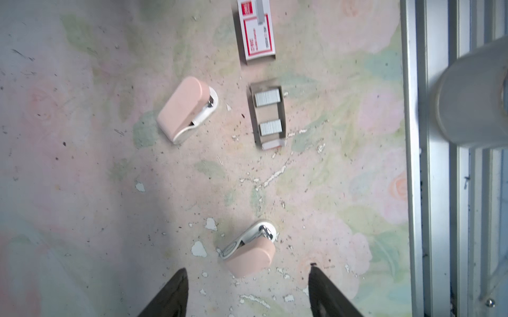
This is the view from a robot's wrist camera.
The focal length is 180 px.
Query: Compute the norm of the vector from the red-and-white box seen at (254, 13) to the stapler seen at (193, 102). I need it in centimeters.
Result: Around 10.3 cm, point to point.
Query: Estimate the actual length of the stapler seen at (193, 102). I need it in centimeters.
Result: Maybe 6.0 cm.
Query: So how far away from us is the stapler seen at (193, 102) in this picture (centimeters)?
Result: Roughly 15.7 cm from the viewpoint.
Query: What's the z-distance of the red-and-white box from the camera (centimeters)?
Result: Maybe 17.2 cm.
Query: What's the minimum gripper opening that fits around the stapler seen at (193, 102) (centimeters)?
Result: 3.9 cm wide.
